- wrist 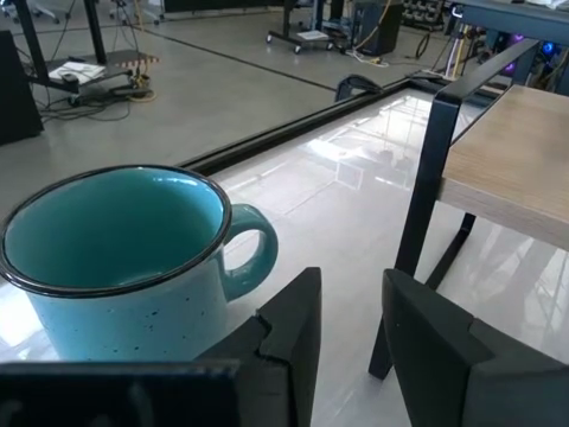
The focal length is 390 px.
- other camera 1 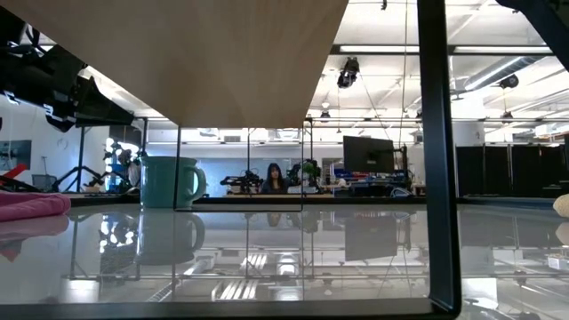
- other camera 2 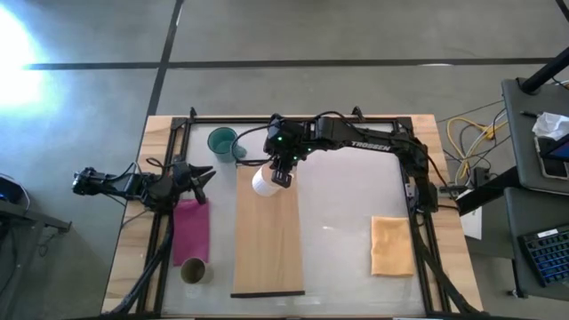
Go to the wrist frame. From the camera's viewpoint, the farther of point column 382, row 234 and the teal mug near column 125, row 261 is point column 382, row 234.
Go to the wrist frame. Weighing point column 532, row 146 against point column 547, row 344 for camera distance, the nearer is point column 532, row 146.
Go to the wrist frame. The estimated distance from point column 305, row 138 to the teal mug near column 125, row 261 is 33.2 centimetres.
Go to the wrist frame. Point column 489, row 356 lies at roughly 5.7 centimetres from the camera.
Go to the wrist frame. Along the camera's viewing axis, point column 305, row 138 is 53.3 centimetres out.
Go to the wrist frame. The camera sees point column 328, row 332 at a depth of 27.6 centimetres.
